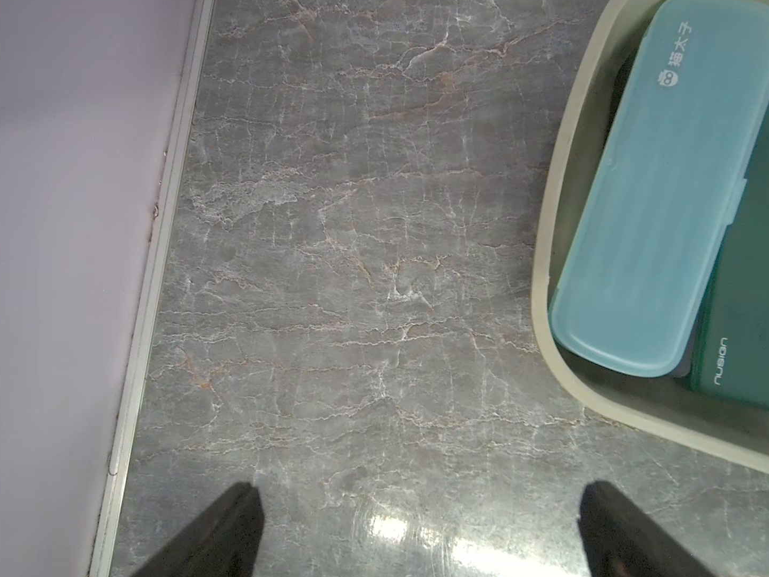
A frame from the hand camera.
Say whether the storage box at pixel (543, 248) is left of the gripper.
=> no
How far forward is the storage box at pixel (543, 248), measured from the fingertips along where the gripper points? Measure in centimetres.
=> Looking down the gripper's axis, the fingertips are behind the storage box at pixel (543, 248) by 13.3 centimetres.
